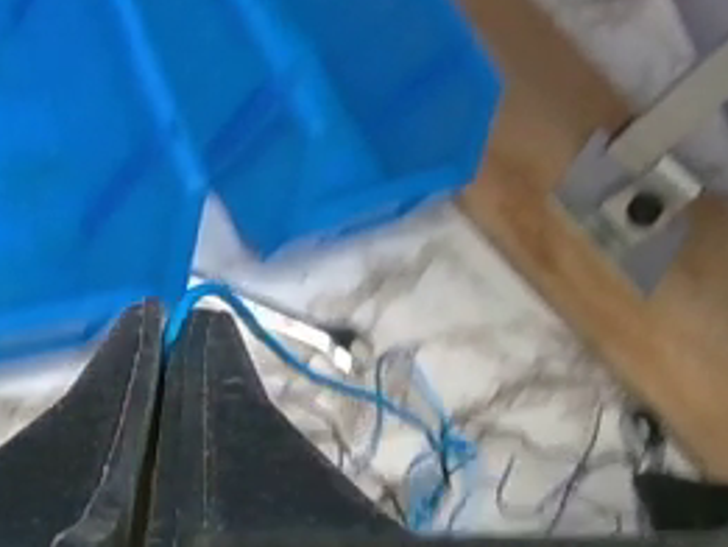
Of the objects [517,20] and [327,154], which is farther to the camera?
[517,20]

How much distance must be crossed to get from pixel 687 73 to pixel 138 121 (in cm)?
37.8

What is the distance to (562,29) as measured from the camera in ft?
2.866

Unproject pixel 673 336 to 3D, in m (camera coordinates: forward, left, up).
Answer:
(0.784, -0.210, -0.041)

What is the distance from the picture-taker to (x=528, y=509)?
0.663m

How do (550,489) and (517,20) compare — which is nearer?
(550,489)

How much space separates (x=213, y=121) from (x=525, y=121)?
0.281m

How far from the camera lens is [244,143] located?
585mm

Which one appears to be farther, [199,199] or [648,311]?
[648,311]

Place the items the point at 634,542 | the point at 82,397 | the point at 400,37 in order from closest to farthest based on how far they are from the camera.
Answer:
the point at 634,542 < the point at 82,397 < the point at 400,37

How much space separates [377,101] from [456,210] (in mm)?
94

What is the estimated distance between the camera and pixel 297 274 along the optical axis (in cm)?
64.3

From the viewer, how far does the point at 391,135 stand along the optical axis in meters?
0.697

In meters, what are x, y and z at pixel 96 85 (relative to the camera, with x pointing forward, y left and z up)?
(0.534, 0.135, 0.095)

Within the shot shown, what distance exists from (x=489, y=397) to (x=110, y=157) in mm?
283

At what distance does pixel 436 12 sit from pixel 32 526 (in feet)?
1.971

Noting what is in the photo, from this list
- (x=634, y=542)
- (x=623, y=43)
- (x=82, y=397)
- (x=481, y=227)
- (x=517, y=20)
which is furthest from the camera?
(x=623, y=43)

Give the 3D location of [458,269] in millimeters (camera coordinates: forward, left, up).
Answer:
(717, -59, 4)

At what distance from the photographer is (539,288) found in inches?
29.18

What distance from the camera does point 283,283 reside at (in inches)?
24.92

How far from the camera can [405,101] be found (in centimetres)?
68.2

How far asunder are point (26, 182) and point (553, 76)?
43.7cm

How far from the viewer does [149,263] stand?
1.704 ft
